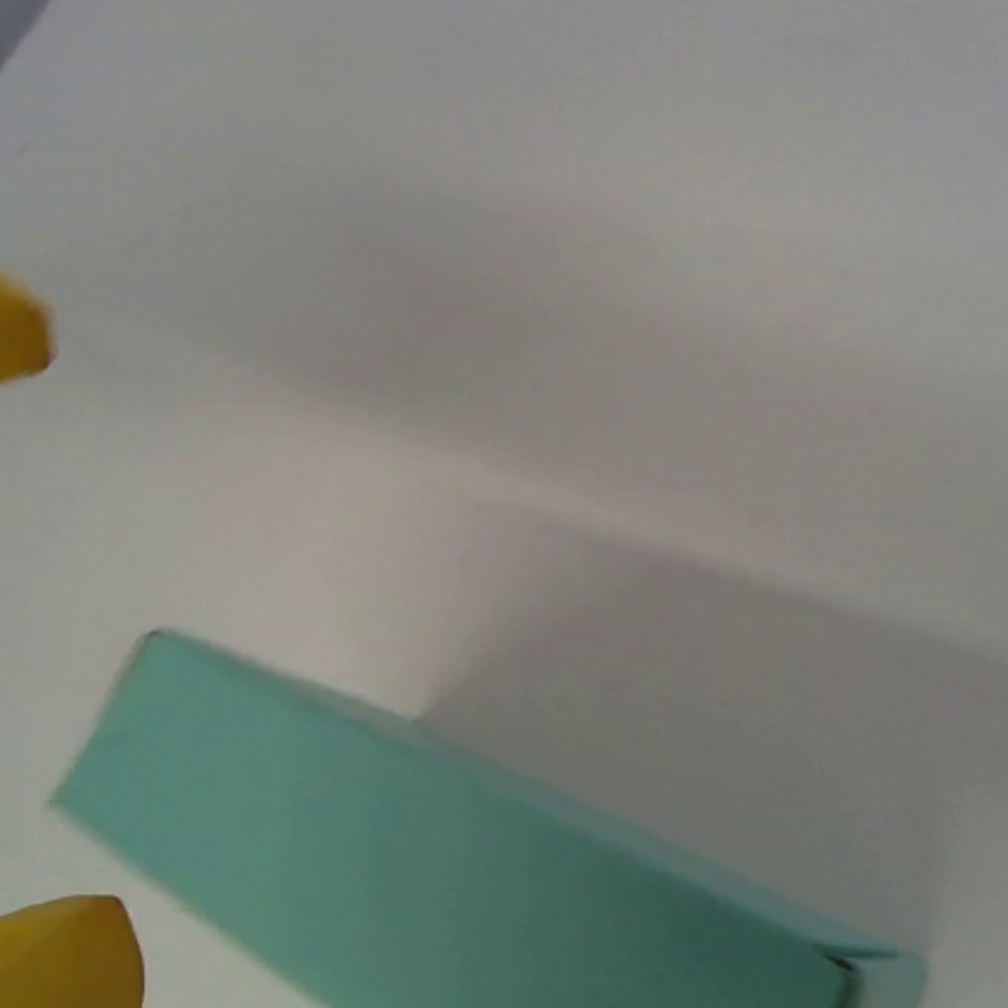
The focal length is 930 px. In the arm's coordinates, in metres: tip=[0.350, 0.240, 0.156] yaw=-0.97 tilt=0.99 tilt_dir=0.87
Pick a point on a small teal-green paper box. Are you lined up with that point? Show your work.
Small teal-green paper box: pixel (571, 971)
Going straight down, the gripper lands at: (669, 947)
Error right in the image ≈ -0.015 m
Error up in the image ≈ -0.002 m
Image right, in the arm's axes = (cos(yaw), sin(yaw)) = (cos(-0.97), sin(-0.97)) = (0.565, -0.825)
Image up, in the arm's axes = (-sin(yaw), cos(yaw)) = (0.825, 0.565)
Move = error right × image right + error up × image up = -0.015 × (0.565, -0.825) + (-0.002) × (0.825, 0.565) = (-0.010, 0.011) m
Goal = tip + move = (0.350, 0.240) + (-0.010, 0.011) = (0.340, 0.251) m
Length of the move = √((-0.010)² + 0.011²) = 0.015 m
Lined up (within 0.02 m)? 0.015 < 0.02, so yes
